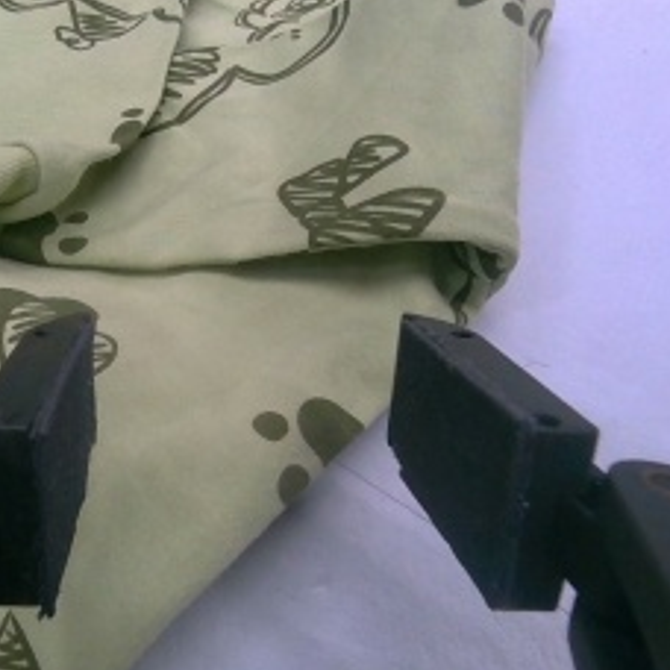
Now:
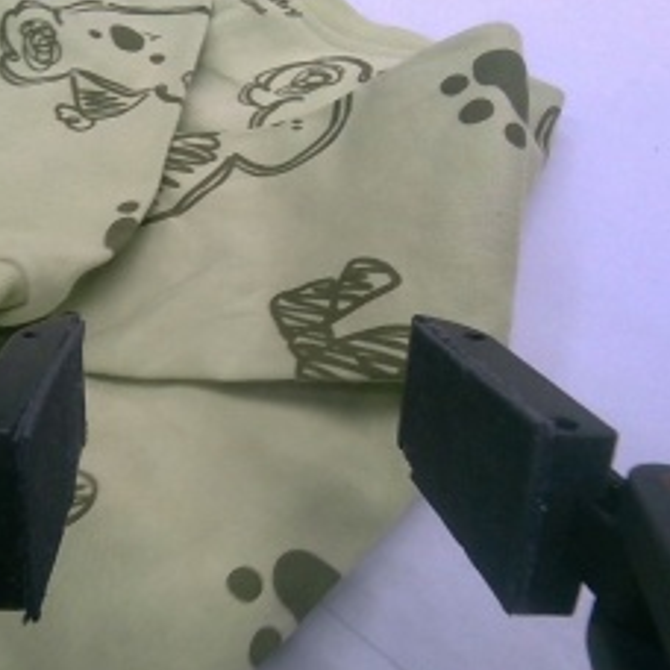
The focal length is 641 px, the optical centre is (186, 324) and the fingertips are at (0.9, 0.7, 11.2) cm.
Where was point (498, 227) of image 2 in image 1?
[501, 95]
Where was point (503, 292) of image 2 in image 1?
[509, 154]
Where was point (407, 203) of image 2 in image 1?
[410, 85]
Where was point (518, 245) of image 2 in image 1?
[521, 114]
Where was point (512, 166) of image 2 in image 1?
[513, 40]
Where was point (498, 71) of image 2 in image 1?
out of view
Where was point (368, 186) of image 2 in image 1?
[370, 76]
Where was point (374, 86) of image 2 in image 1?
out of view
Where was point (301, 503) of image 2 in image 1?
[320, 361]
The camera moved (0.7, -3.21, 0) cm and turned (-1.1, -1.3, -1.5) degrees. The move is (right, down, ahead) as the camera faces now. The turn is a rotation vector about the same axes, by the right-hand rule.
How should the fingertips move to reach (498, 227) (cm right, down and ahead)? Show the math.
In image 1: (501, 95)
Lens distortion: small
Without the rotation = (501, 95) rotated by (1.1, 1.3, 1.5) degrees = (528, 87)
Shift in y = 87 − 227 = -140 px
Pixels from centre = 87 − 324 = -237 px
Depth = (focal length × move down − pixels from centre × move ahead) / shift = (641 × (-3.21) − (-237) × 0) / (-140) = (-2057.61 − 0) / (-140) = -2057.61 / (-140) = 14.7 cm
Right of the camera = (x − centre x) × depth / focal length = (498 − 186) × 14.7 / 641 = 7.2 cm
Down from the camera = (y − centre y) × depth / focal length = (227 − 324) × 14.7 / 641 = -2.2 cm
From the fingertips = (right, down, depth) − fingertips = (7.2, -2.2, 14.7) − (0.9, 0.7, 11.2) = (6.3, -2.9, 3.5) cm
Between the fingers? no
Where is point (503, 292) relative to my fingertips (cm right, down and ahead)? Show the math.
In image 1: (509, 154)
Lens distortion: small
Without the rotation = (509, 154) rotated by (1.1, 1.3, 1.5) degrees = (534, 148)
Shift in y = 148 − 292 = -144 px
Pixels from centre = 148 − 324 = -176 px
Depth = (focal length × move down − pixels from centre × move ahead) / shift = (641 × (-3.21) − (-176) × 0) / (-144) = (-2057.61 − 0) / (-144) = -2057.61 / (-144) = 14.3 cm
Right of the camera = (x − centre x) × depth / focal length = (503 − 186) × 14.3 / 641 = 7.1 cm
Down from the camera = (y − centre y) × depth / focal length = (292 − 324) × 14.3 / 641 = -0.7 cm
From the fingertips = (right, down, depth) − fingertips = (7.1, -0.7, 14.3) − (0.9, 0.7, 11.2) = (6.2, -1.4, 3.1) cm
Between the fingers? no
